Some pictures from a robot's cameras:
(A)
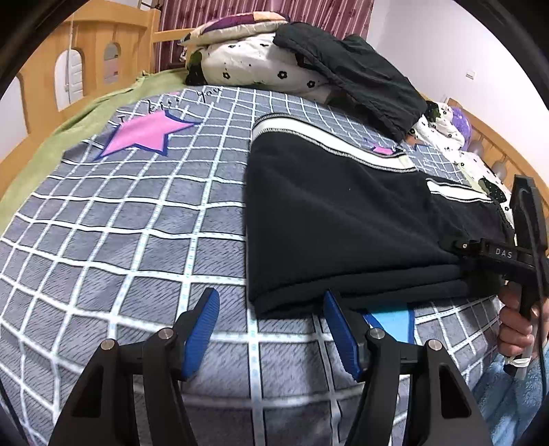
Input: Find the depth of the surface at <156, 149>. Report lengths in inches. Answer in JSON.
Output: {"estimate_in": 9.4}
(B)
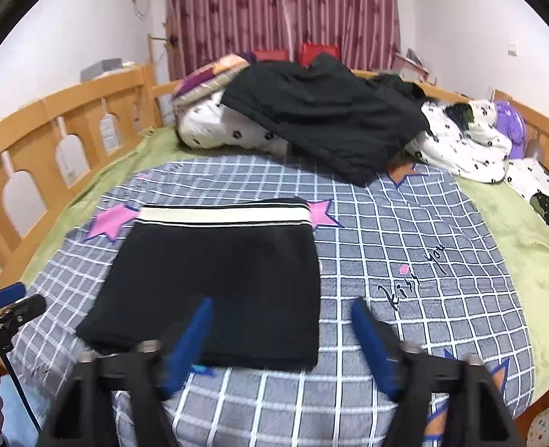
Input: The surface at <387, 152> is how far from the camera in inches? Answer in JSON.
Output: {"estimate_in": 20.5}
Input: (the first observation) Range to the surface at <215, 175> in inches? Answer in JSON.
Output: {"estimate_in": 8.5}
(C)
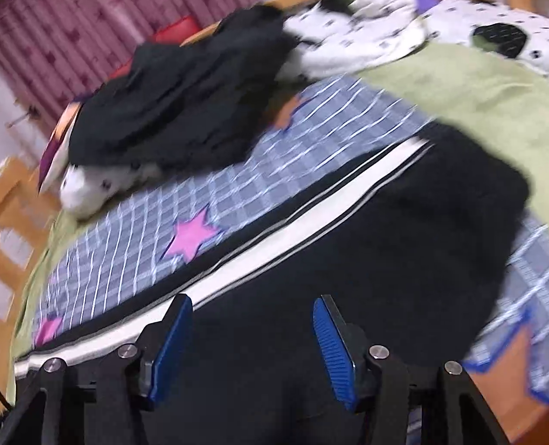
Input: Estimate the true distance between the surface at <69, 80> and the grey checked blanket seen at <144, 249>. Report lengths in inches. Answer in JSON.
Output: {"estimate_in": 90.3}
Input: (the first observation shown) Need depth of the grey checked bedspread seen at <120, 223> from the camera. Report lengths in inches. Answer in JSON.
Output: {"estimate_in": 5.9}
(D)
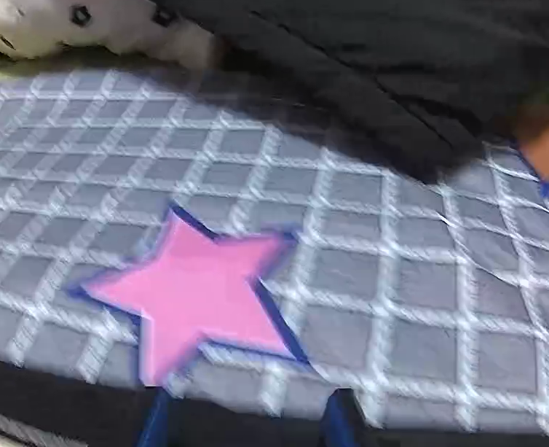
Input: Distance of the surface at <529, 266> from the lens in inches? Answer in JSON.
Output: {"estimate_in": 9.1}
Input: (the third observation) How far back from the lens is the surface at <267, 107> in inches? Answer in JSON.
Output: {"estimate_in": 22.7}
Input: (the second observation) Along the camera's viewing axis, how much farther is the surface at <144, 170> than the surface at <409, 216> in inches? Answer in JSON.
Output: {"estimate_in": 9.5}
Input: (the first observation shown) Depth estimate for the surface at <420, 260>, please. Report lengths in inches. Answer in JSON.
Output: {"estimate_in": 5.4}
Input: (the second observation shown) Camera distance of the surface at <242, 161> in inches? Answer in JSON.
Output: {"estimate_in": 25.3}
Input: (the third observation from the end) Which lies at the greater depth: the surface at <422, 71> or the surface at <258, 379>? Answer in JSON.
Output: {"estimate": "surface at <422, 71>"}
